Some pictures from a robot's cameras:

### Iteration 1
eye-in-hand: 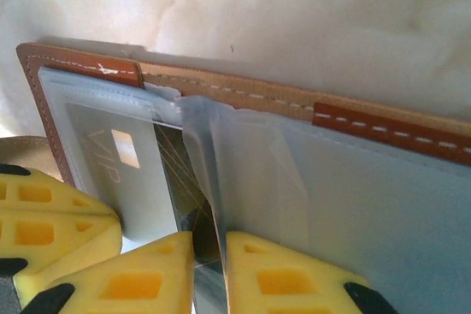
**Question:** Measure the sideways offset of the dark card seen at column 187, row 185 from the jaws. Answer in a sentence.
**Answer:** The arm's lateral step to align the jaws with the dark card seen at column 187, row 185 is 0.6 cm to the left.


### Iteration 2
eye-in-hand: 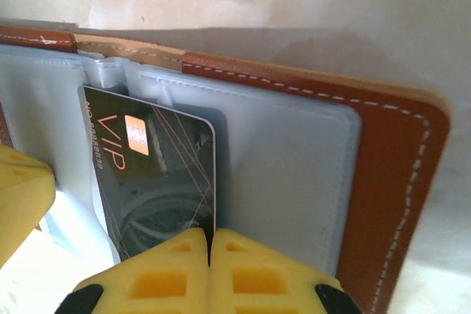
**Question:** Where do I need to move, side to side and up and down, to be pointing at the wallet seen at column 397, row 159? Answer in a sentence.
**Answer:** The in-plane displacement between the gripper axis and the wallet seen at column 397, row 159 amounts to 4.0 cm to the right and 3.4 cm up.

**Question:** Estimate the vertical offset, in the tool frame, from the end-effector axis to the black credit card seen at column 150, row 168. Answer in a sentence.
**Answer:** In the eye-in-hand camera, the up/down gap between the gripper's aim and the black credit card seen at column 150, row 168 is 1.5 cm up.


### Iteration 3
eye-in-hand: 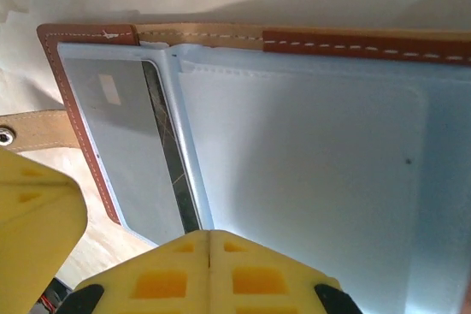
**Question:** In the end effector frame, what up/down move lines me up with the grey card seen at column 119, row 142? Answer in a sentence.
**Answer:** Viewed through the wrist-mounted camera, the grey card seen at column 119, row 142 is displaced vertically from the gripper's boresight by 0.8 cm up.

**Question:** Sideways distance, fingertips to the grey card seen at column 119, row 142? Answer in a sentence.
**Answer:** The lateral move that lines the hand up with the grey card seen at column 119, row 142 is 3.5 cm to the left.

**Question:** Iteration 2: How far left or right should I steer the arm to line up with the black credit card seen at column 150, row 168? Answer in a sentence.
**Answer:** Compared with the fingertips, the black credit card seen at column 150, row 168 sits off to the side by 1.8 cm to the left.

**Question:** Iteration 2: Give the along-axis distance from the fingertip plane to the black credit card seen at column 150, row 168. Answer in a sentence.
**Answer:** Ignoring sideways offset, the black credit card seen at column 150, row 168 is ahead of the fingertips along the tool axis by 1.7 cm.

